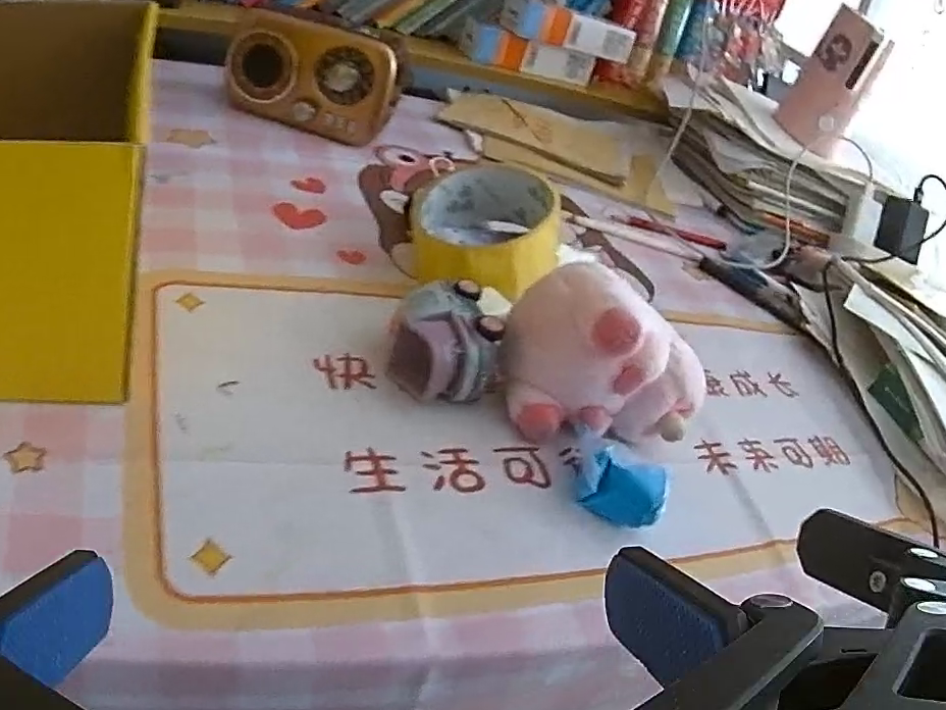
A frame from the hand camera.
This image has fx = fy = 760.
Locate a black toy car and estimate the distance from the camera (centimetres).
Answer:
black toy car not visible
